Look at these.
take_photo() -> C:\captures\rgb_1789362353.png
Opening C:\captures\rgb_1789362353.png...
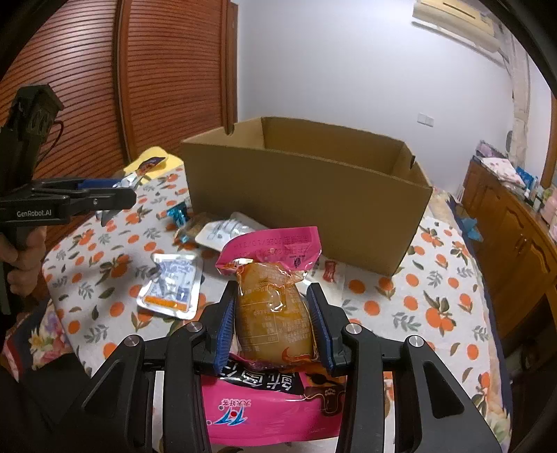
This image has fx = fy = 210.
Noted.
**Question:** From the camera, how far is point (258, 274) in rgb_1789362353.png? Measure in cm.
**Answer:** 10.0 cm

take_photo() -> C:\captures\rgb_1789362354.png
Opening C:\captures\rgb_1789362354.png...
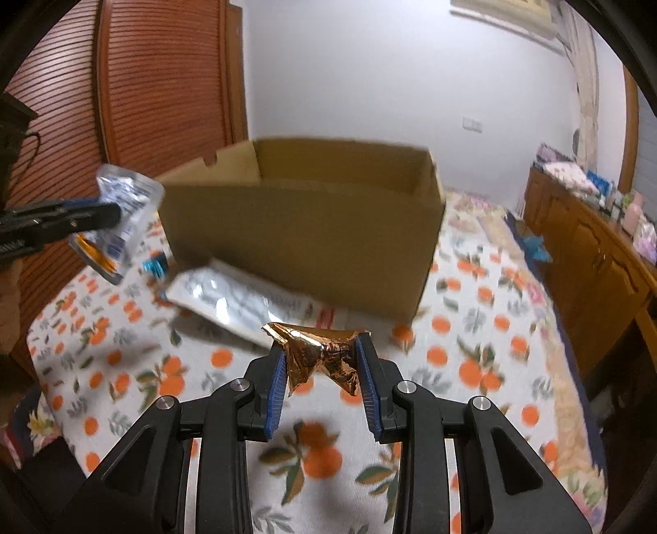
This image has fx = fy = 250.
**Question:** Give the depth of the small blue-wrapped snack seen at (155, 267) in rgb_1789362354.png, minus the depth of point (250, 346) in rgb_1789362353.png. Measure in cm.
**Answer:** 18.1 cm

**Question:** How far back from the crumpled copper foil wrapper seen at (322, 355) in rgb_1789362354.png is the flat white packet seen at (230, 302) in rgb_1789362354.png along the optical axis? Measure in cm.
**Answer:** 10.8 cm

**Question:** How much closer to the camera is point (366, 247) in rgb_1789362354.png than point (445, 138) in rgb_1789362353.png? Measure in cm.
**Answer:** 119.4 cm

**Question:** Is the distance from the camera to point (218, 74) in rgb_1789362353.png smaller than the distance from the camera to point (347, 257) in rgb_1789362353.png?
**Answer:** no

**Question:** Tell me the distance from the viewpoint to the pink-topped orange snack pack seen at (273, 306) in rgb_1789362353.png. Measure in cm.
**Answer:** 8.9 cm

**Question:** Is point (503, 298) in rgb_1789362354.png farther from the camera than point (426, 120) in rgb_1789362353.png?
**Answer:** no

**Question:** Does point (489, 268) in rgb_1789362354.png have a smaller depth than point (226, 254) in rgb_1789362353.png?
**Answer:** no

